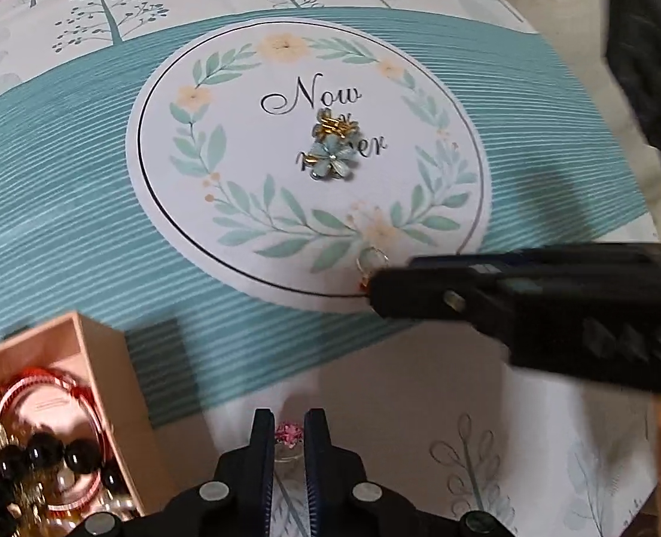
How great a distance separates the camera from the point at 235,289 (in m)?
0.150

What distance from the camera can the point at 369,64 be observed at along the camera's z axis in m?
0.216

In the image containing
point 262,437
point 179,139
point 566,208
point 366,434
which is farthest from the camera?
point 566,208

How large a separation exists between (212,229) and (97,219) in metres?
0.055

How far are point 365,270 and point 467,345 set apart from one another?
0.063 metres

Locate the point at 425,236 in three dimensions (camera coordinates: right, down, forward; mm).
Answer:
(48, -17, 182)

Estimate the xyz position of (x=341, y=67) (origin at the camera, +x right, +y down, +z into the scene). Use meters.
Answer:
(0.010, -0.127, 0.208)

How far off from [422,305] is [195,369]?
0.090 m

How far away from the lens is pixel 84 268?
13.6 cm

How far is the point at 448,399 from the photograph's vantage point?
0.159 m

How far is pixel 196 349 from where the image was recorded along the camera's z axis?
0.138 m

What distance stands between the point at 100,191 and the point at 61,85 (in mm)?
96

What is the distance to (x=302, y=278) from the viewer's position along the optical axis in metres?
0.158

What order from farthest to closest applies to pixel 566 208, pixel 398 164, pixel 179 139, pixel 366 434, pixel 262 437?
pixel 566 208 > pixel 398 164 > pixel 179 139 > pixel 366 434 > pixel 262 437

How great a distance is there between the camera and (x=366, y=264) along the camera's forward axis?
16.8cm

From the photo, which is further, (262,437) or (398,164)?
(398,164)

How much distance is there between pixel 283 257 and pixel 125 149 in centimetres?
9.8

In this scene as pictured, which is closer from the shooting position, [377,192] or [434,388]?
[434,388]

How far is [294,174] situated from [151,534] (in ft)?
0.515

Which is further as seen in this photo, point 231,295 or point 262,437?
point 231,295

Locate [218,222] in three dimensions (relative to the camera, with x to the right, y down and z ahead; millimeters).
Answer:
(-49, -21, 157)

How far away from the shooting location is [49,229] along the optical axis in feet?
0.446

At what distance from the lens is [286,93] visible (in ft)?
0.624
